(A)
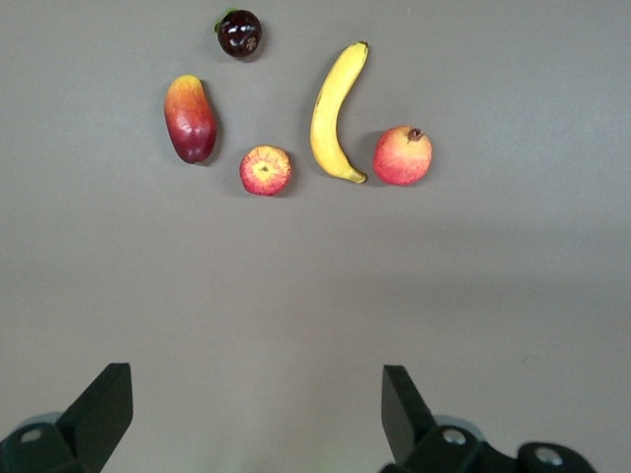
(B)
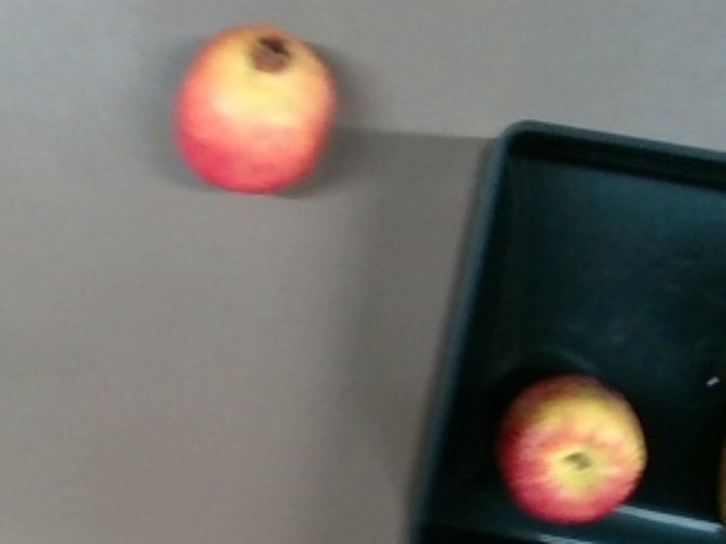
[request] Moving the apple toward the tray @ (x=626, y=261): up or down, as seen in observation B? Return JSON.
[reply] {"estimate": "down"}
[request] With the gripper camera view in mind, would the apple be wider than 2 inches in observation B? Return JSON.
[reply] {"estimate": true}
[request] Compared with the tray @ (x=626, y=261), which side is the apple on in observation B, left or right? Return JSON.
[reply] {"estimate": "left"}
